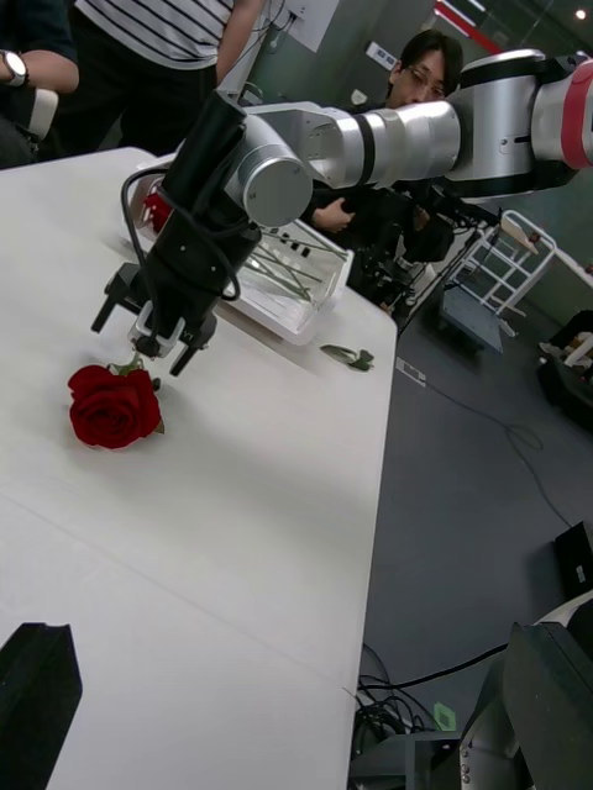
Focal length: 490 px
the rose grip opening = 0.082 m
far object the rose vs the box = the box
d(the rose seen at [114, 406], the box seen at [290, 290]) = 0.548 m
